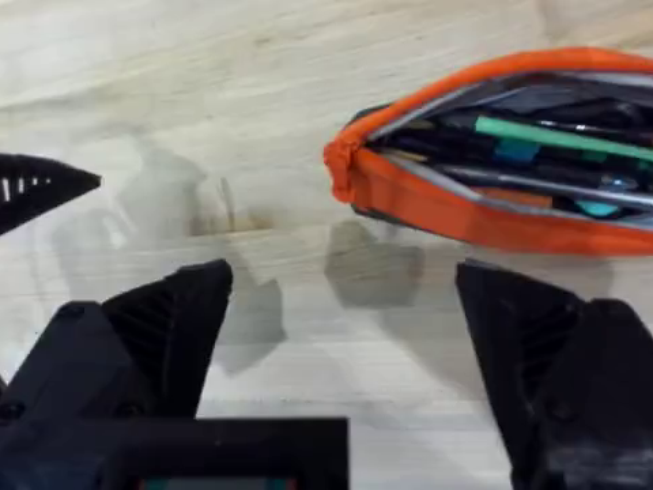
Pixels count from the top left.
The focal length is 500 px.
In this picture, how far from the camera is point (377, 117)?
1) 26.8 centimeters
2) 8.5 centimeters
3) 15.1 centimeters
1

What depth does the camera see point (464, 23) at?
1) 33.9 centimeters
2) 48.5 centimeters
1

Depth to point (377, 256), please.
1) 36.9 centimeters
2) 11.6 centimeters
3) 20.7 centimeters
1

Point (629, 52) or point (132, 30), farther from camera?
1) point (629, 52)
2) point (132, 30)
2

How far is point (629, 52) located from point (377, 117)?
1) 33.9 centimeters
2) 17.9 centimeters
2

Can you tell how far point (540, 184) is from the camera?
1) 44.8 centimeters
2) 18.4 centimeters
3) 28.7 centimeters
3

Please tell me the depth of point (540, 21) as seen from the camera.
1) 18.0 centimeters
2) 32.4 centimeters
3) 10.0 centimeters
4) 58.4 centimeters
2

